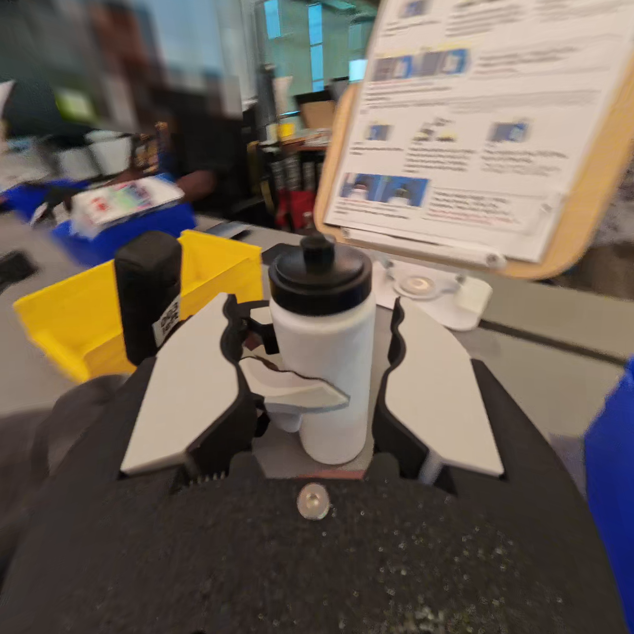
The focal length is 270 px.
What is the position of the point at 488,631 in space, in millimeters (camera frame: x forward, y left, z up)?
(36, -24, -43)

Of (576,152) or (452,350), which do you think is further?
(576,152)

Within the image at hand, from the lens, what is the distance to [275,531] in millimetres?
45

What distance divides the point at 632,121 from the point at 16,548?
2.121 ft

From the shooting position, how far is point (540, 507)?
5.2cm

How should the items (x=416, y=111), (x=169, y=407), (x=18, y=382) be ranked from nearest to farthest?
(x=169, y=407)
(x=416, y=111)
(x=18, y=382)

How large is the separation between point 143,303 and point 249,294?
0.30 m

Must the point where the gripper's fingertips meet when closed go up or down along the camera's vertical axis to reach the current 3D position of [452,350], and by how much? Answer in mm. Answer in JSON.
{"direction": "down", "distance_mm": 22}

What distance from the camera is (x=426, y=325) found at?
0.337ft

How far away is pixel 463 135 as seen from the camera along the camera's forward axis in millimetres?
326

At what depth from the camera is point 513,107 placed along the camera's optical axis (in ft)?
0.98

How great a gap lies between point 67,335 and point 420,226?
0.56m

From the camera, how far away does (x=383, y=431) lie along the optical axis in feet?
0.24

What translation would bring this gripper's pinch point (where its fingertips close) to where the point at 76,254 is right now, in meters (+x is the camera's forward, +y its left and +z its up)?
(0.542, 0.619, 0.152)

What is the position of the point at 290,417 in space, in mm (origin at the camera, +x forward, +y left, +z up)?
(196, 20, -74)

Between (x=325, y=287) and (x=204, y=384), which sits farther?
(x=325, y=287)

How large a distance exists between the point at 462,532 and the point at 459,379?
0.04 m

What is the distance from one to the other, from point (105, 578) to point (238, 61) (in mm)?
5996

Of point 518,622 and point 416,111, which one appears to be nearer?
point 518,622

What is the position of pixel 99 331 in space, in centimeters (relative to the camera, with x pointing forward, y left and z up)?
(45.1, 37.0, -2.5)

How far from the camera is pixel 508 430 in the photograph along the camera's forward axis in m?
0.07

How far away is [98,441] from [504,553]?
0.08 m

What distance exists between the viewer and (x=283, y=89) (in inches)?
116.95

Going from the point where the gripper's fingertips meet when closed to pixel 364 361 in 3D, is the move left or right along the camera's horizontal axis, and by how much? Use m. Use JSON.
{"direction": "right", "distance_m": 0.034}

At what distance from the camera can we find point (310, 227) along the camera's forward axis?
2645mm

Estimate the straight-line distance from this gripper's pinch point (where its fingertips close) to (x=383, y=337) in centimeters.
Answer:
28.6

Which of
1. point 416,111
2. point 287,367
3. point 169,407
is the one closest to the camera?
point 169,407
